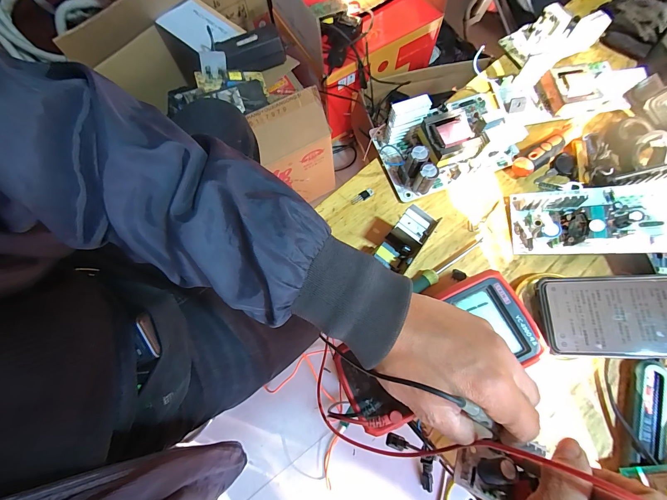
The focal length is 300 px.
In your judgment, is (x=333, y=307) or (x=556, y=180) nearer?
(x=333, y=307)

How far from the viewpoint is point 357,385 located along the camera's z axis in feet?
0.931

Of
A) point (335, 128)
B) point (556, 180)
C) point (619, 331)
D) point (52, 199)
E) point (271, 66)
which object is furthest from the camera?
point (335, 128)

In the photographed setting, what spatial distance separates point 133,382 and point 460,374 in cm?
33.5

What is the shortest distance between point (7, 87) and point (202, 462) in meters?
0.371

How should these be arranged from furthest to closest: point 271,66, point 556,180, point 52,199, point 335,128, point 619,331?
point 335,128 > point 271,66 > point 556,180 > point 619,331 > point 52,199

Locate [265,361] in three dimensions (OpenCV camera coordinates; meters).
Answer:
(-0.126, 0.206, 0.558)

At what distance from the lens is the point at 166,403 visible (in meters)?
0.390

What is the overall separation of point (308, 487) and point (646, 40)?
3.481ft

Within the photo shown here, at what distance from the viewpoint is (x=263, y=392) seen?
2.708 feet

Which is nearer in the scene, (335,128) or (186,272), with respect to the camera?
(186,272)

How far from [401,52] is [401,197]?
69.0 centimetres

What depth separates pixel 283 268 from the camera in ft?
0.629

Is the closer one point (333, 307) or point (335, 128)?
point (333, 307)

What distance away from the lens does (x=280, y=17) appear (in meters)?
0.805

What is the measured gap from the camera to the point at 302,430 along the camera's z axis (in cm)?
79.8

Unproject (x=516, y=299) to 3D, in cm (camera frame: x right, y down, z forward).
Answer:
(17.0, 4.6, 28.3)

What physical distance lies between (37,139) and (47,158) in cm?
1.1

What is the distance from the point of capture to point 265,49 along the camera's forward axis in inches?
27.88

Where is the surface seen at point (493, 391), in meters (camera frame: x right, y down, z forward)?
(0.095, 0.084, 0.180)

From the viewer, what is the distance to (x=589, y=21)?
404mm

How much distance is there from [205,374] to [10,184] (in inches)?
15.97

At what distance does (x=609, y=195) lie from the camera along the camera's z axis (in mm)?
325
